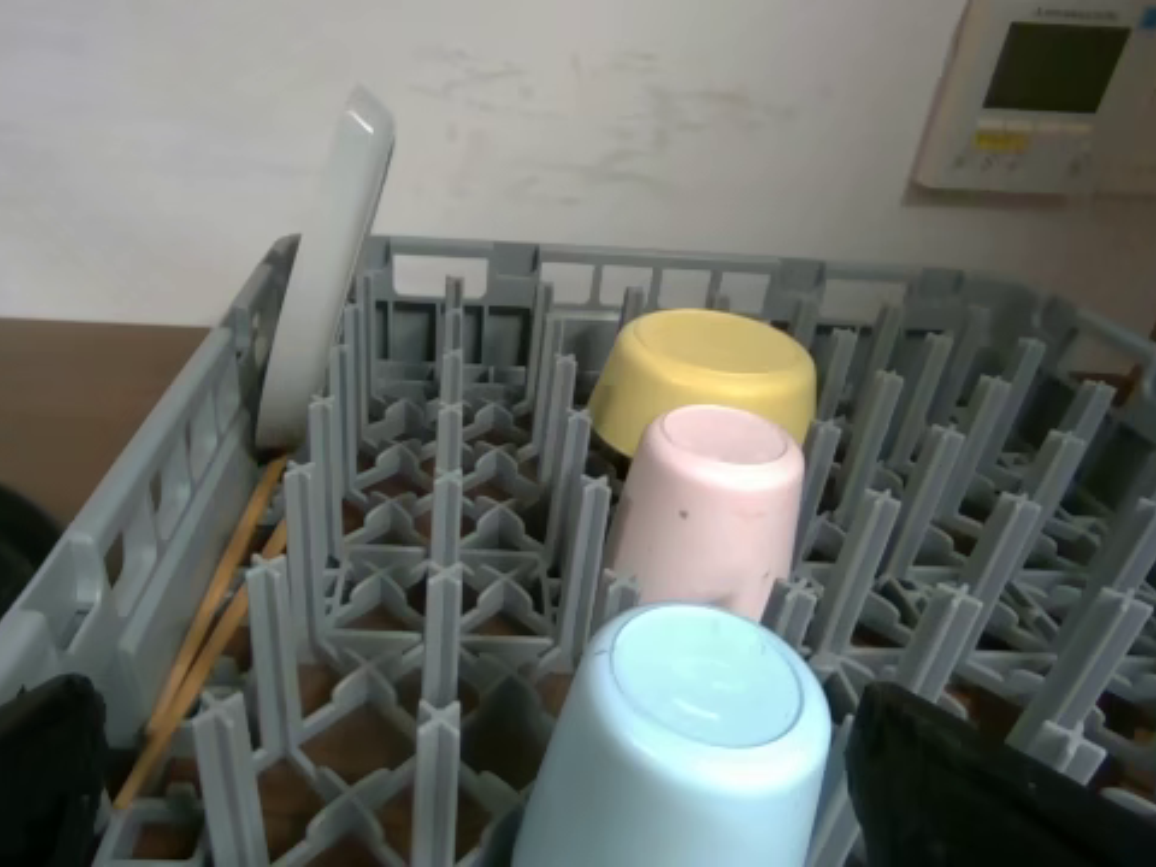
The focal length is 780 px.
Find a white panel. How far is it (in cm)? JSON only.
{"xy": [1070, 87], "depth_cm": 52.8}
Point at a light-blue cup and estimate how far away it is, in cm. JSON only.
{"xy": [682, 759], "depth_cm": 16.4}
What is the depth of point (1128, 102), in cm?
53.4
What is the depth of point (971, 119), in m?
0.538
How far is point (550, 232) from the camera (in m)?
0.584
